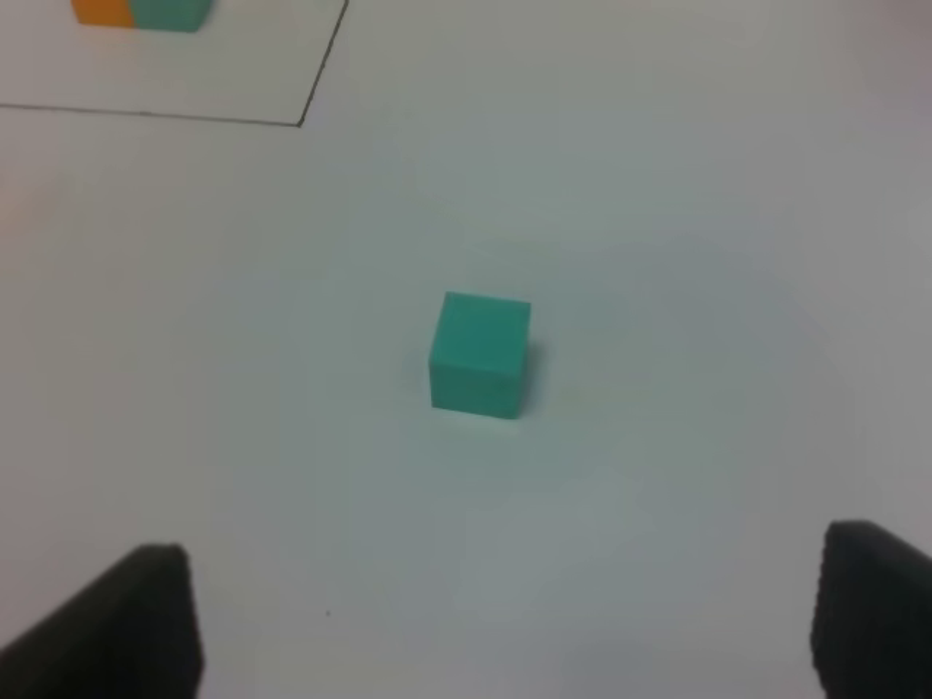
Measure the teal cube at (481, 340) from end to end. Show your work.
Actual size ≈ 5.4 cm
Edges: (472, 413), (488, 297)
Apparent size = √((488 − 472)² + (413 − 297)²) = 117 px
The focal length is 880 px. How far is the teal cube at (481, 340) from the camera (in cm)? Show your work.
Depth = focal length × actual size / apparent size = 880 × 5.4 / 117 = 40.6 cm
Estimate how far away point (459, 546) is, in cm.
37.7
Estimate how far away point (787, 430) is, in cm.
41.3
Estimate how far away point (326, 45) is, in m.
0.594
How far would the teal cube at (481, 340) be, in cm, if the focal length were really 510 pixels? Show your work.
Depth = focal length × actual size / apparent size = 510 × 5.4 / 117 = 23.5 cm
